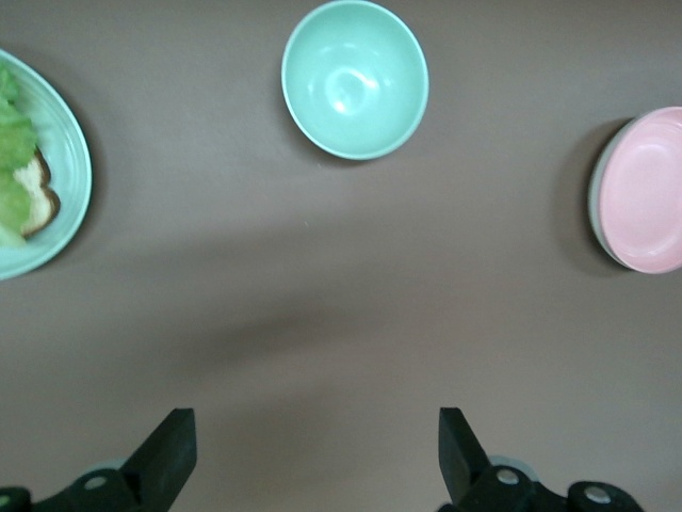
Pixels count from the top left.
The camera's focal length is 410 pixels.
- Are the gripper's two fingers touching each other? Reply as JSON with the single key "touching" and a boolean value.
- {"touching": false}
- How much further away from here is point (515,401) than point (360,219)? (Unit: centimeters) Format: JSON
- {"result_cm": 8.9}
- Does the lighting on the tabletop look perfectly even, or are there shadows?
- There are soft shadows
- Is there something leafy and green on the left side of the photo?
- Yes, there is something leafy and green on the left.
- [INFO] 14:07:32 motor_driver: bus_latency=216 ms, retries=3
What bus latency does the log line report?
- The log line reports a bus latency of 216 ms.
- Would you say the pink plate at (645,192) is behind point (117,470), depth-wise, from the camera's view? Format: JSON
- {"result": true}
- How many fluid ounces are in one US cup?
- 8 fluid ounces
